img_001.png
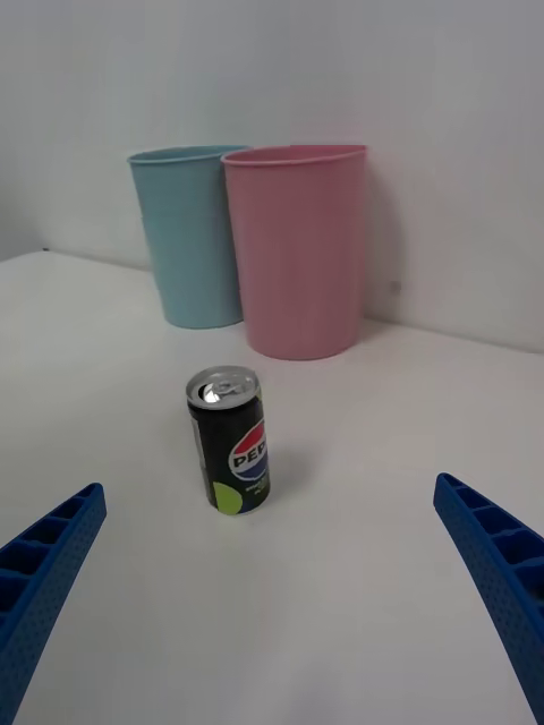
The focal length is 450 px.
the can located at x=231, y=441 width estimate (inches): 2.0
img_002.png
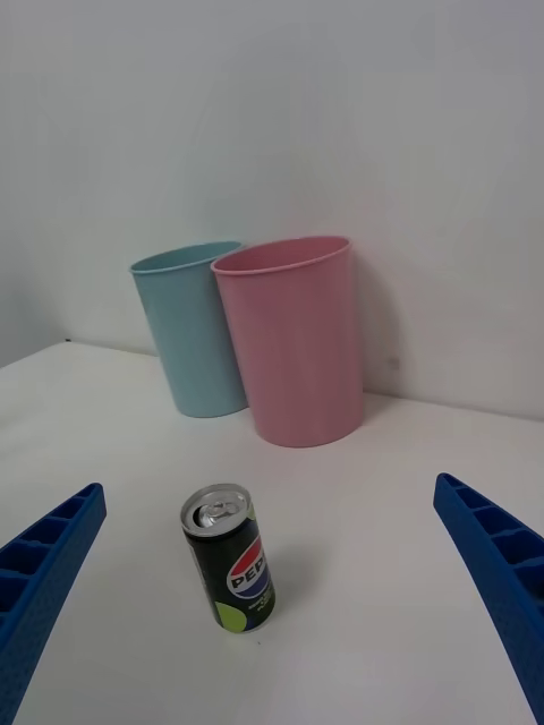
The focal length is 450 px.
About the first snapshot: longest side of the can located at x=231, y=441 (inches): 4.4
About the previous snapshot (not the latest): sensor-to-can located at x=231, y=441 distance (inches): 11.9
